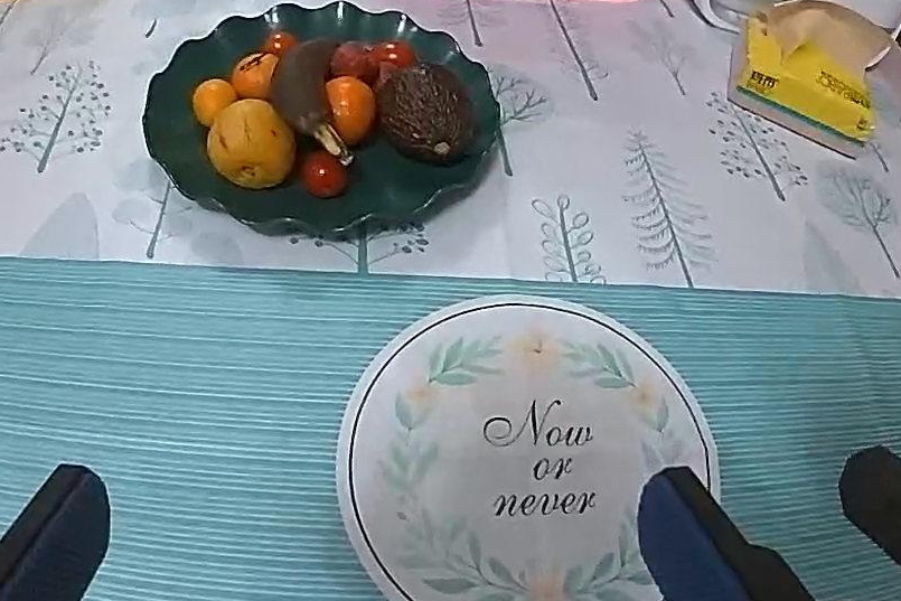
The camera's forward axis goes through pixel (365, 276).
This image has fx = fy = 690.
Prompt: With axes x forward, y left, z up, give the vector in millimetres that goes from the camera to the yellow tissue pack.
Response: (468, -367, 174)

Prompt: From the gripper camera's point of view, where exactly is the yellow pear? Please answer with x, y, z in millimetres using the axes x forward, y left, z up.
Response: (388, 66, 82)

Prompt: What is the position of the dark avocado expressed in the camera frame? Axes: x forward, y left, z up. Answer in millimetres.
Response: (402, -37, 103)

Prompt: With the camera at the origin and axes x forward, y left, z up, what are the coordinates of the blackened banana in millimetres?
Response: (389, 38, 115)

